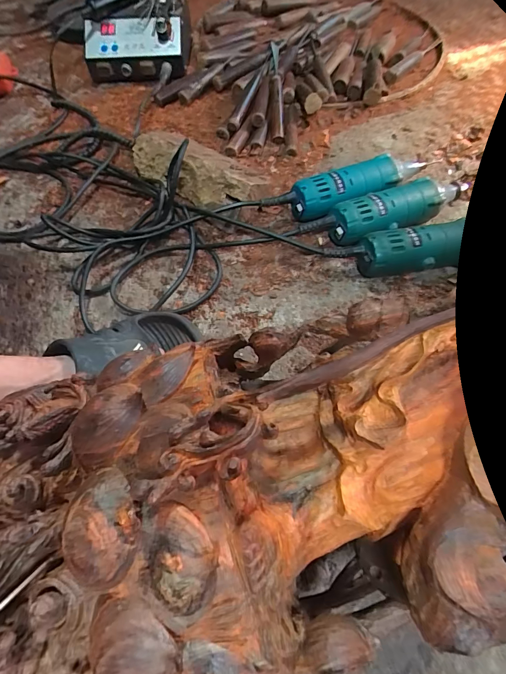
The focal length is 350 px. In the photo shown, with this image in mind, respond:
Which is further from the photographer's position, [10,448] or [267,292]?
[267,292]

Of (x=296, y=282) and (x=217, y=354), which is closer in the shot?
(x=217, y=354)

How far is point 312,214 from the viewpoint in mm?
452

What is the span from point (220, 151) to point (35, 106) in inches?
15.96

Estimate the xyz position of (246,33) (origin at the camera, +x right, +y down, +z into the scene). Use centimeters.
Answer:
(-1.4, -62.5, 71.5)

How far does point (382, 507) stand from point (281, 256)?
34.9 cm

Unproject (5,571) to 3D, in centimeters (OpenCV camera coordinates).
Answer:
(-11.2, 10.6, 15.7)

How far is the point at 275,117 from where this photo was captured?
1.822ft

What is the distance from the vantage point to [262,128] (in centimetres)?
55.5

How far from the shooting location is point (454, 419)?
181 millimetres

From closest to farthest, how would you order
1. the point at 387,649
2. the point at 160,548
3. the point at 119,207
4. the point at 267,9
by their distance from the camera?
the point at 160,548 < the point at 387,649 < the point at 119,207 < the point at 267,9

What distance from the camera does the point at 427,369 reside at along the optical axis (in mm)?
205

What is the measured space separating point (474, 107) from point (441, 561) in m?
0.77

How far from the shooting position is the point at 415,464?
0.564 feet

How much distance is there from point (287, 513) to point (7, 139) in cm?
76.6

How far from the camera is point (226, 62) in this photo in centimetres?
64.1

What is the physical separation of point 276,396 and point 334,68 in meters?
0.74

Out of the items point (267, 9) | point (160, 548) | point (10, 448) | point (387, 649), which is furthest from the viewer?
point (267, 9)

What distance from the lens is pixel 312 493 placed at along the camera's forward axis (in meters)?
0.17

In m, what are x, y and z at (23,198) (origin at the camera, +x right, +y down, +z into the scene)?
(-0.352, -0.212, 0.532)

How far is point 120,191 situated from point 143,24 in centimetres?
36.8

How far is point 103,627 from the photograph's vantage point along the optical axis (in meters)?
0.14

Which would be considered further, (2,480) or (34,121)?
(34,121)
